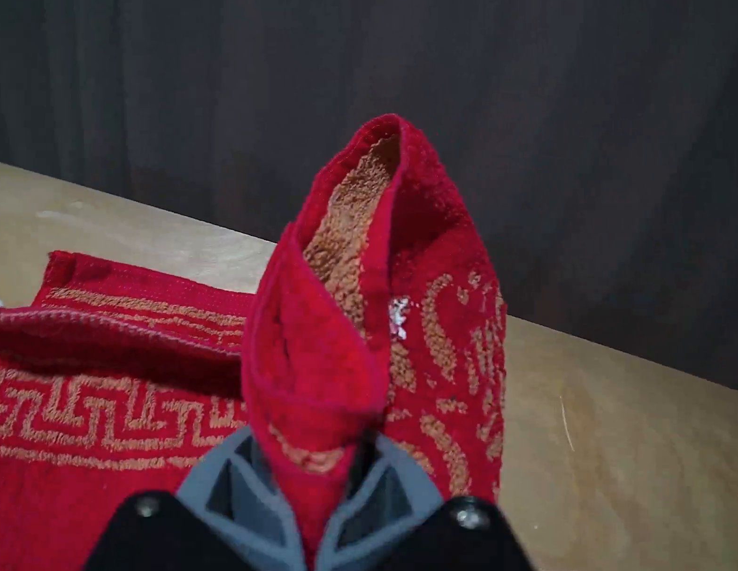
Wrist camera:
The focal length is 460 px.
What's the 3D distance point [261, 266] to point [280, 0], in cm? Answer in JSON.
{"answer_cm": 61.1}
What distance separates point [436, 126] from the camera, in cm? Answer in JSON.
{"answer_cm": 77.8}
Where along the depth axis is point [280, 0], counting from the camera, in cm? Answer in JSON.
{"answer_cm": 70.0}
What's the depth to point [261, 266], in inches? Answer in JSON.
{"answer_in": 11.7}
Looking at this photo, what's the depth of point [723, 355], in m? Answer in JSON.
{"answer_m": 0.881}
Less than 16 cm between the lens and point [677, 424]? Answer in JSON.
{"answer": false}
